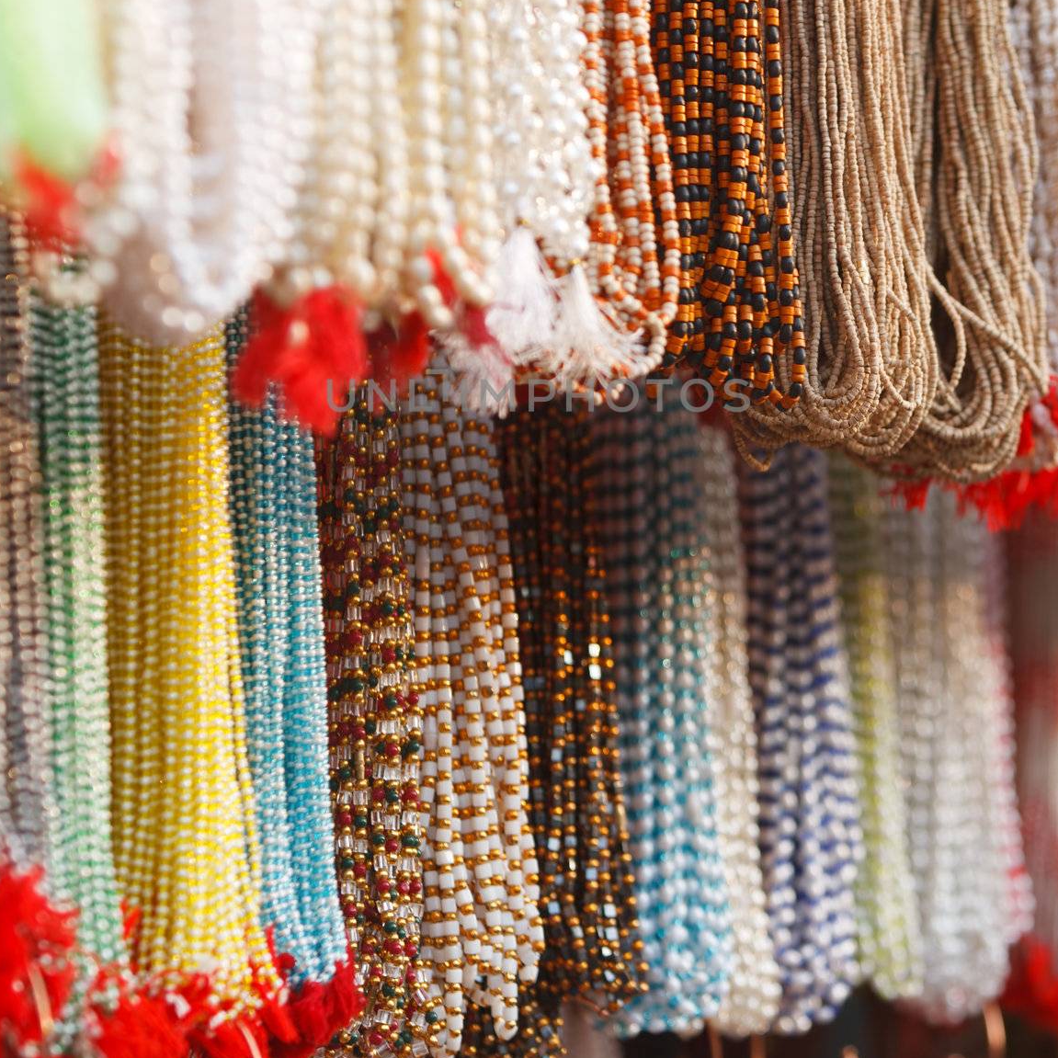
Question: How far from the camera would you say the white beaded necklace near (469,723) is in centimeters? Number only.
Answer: 85.3

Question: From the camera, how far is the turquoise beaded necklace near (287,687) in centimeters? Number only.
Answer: 81.8

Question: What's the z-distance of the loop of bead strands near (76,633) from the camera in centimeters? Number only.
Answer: 75.4

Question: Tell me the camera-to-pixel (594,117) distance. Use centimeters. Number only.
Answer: 78.9

